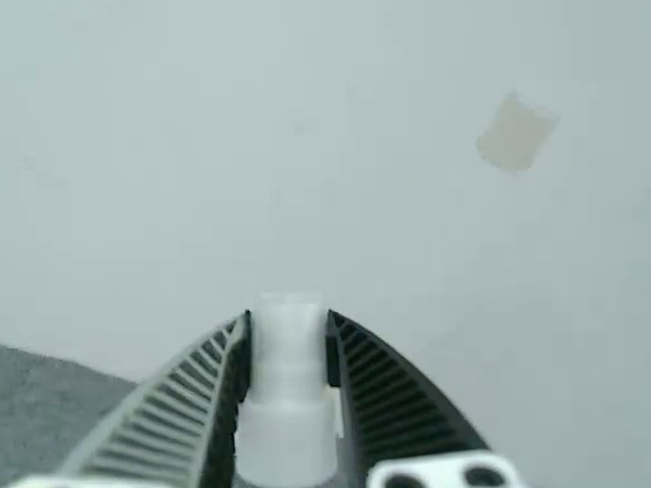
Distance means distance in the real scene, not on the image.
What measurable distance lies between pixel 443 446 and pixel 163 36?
42.3 centimetres

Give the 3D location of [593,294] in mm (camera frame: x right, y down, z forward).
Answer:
(276, 52, 523)

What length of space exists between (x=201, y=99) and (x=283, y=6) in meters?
0.105

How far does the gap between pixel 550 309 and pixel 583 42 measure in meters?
0.258

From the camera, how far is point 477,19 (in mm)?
430

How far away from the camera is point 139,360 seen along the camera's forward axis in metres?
0.534

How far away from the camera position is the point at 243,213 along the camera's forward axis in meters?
0.484

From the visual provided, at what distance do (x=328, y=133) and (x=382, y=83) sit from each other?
0.064 metres

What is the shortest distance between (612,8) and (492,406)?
41.2 centimetres

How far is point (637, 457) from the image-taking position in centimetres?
59.5

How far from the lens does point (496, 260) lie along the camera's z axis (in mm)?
509

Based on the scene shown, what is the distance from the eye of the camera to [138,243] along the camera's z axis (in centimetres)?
49.1

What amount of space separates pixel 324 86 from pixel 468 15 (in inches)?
5.25

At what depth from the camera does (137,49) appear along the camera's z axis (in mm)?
422

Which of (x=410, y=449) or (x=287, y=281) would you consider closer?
(x=410, y=449)

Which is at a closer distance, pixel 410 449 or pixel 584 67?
pixel 410 449

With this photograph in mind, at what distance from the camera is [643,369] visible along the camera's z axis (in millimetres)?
555

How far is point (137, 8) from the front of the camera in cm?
40.7

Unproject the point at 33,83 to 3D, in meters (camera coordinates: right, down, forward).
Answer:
(-0.249, -0.137, 0.429)

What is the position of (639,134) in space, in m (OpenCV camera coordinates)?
(0.289, -0.101, 0.468)

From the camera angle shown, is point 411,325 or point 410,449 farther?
point 411,325
